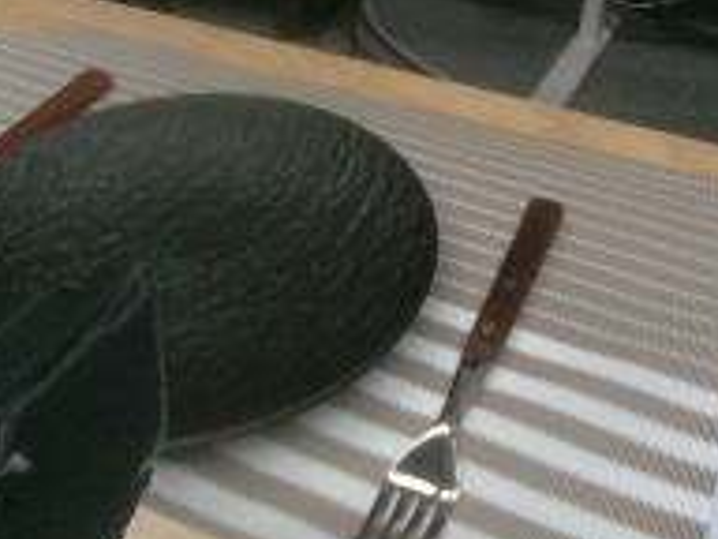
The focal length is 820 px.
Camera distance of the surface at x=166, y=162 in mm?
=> 387 millimeters
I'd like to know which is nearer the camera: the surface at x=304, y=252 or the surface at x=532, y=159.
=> The surface at x=304, y=252
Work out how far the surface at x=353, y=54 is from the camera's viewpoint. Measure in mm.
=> 1729 millimeters
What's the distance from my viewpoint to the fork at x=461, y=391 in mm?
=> 302 millimeters
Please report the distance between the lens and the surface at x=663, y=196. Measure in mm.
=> 390 millimeters
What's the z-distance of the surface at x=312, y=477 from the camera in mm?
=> 280 millimeters
